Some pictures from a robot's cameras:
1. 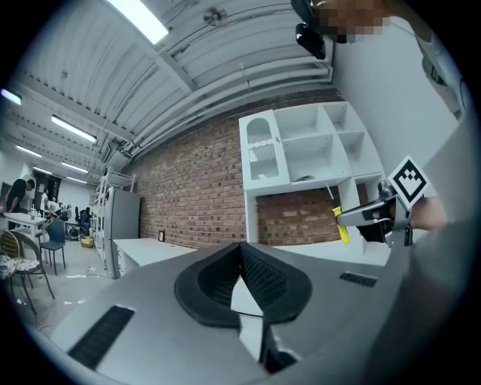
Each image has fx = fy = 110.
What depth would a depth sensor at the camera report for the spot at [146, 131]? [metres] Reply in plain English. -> In this image, the depth of the spot at [146, 131] is roughly 1.51 meters.
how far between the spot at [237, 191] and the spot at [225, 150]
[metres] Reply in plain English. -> The direct distance between the spot at [237, 191] and the spot at [225, 150] works out to 0.52 meters.
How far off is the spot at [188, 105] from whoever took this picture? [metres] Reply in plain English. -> The distance from the camera to the spot at [188, 105] comes out to 1.37 meters.
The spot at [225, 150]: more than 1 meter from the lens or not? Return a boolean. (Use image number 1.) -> True
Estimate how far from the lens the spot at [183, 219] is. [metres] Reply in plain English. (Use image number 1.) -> The spot at [183, 219] sits 1.30 meters from the camera.
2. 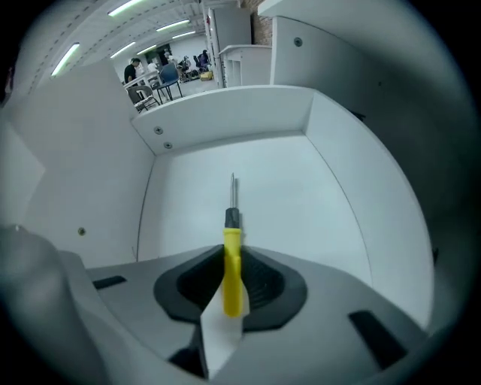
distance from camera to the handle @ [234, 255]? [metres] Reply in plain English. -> From the lens, the handle @ [234, 255] is about 0.10 meters away.
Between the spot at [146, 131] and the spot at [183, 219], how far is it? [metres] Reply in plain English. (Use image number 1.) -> The real-world distance between the spot at [183, 219] and the spot at [146, 131] is approximately 1.67 meters.
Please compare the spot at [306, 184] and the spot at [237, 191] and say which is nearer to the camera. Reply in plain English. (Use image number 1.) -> Measured from the camera, the closer of the spot at [306, 184] and the spot at [237, 191] is the spot at [306, 184].
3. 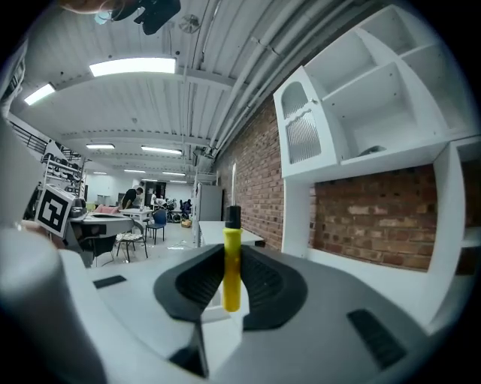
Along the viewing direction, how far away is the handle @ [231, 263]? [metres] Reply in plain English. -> The depth at the handle @ [231, 263] is 0.10 meters.
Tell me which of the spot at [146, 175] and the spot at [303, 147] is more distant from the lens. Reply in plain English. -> Ranking the spot at [146, 175] and the spot at [303, 147] by depth, the farther comes out as the spot at [146, 175].
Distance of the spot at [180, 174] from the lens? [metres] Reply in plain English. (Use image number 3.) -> The depth of the spot at [180, 174] is 4.43 meters.
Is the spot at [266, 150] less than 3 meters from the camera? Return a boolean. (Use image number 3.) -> True
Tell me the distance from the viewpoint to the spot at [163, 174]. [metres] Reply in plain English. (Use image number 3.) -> Seen from the camera, the spot at [163, 174] lies at a depth of 4.47 meters.
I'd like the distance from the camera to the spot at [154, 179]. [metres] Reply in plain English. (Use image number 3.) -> The distance from the camera to the spot at [154, 179] is 4.42 meters.
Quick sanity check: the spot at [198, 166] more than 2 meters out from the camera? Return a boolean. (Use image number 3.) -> True
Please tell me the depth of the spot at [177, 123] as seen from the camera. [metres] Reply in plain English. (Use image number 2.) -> The camera sees the spot at [177, 123] at a depth of 0.13 meters.
